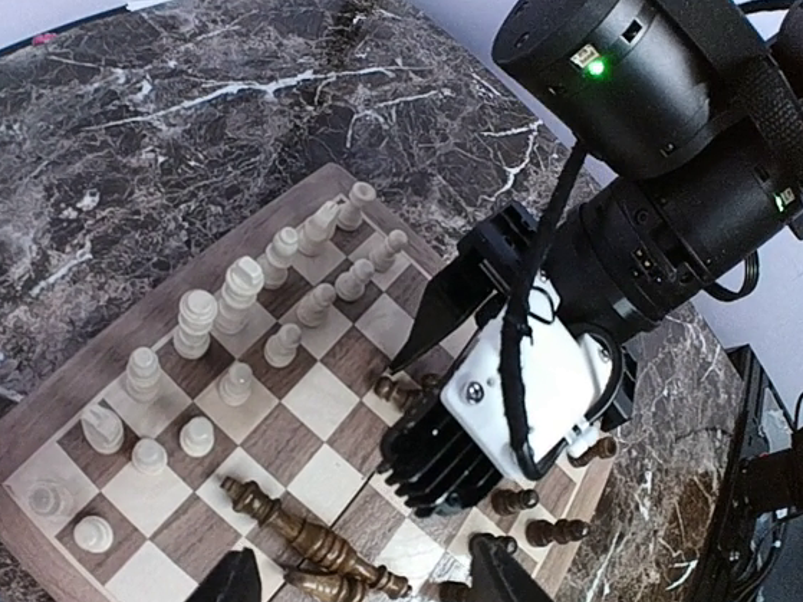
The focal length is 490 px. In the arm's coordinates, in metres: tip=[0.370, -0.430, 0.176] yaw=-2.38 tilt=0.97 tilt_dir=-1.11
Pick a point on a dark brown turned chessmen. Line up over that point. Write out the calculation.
Dark brown turned chessmen: at (313, 540)
Spot straight below the gripper: (241, 556)
Gap right in the picture ~ 0.025 m
Gap up in the picture ~ 0.009 m
Picture right, in the arm's axes = (cos(yaw), sin(yaw)) = (cos(-2.38), sin(-2.38)) = (-0.724, -0.690)
Picture up, in the arm's axes = (-sin(yaw), cos(yaw)) = (0.690, -0.724)
Move = gap right * picture right + gap up * picture up = 0.025 * (-0.724, -0.690) + 0.009 * (0.690, -0.724) = (-0.012, -0.024) m
Target = tip + move = (0.370, -0.430) + (-0.012, -0.024) = (0.358, -0.454) m
Distance to move = sqrt((-0.012)**2 + (-0.024)**2) = 0.027 m
Lined up to begin with (within 0.02 m)? 0.027 >= 0.02, so no
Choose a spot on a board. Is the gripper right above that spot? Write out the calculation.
Board: at (303, 437)
Spot straight below the gripper: (241, 556)
Gap right in the picture ~ 0.023 m
Gap up in the picture ~ 0.059 m
Picture right, in the arm's axes = (cos(yaw), sin(yaw)) = (cos(-2.38), sin(-2.38)) = (-0.724, -0.690)
Picture up, in the arm's axes = (-sin(yaw), cos(yaw)) = (0.690, -0.724)
Move = gap right * picture right + gap up * picture up = 0.023 * (-0.724, -0.690) + 0.059 * (0.690, -0.724) = (0.024, -0.059) m
Target = tip + move = (0.370, -0.430) + (0.024, -0.059) = (0.394, -0.489) m
Distance to move = sqrt(0.024**2 + (-0.059)**2) = 0.064 m
Lined up (within 0.02 m)? 0.064 >= 0.02, so no
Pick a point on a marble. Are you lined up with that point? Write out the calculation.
Marble: at (76, 164)
Spot straight below the gripper: (241, 556)
Gap right in the picture ~ -0.131 m
Gap up in the picture ~ 0.215 m
Picture right, in the arm's axes = (cos(yaw), sin(yaw)) = (cos(-2.38), sin(-2.38)) = (-0.724, -0.690)
Picture up, in the arm's axes = (-sin(yaw), cos(yaw)) = (0.690, -0.724)
Move = gap right * picture right + gap up * picture up = -0.131 * (-0.724, -0.690) + 0.215 * (0.690, -0.724) = (0.243, -0.065) m
Target = tip + move = (0.370, -0.430) + (0.243, -0.065) = (0.613, -0.495) m
Distance to move = sqrt(0.243**2 + (-0.065)**2) = 0.252 m
Lined up (within 0.02 m)? 0.252 >= 0.02, so no
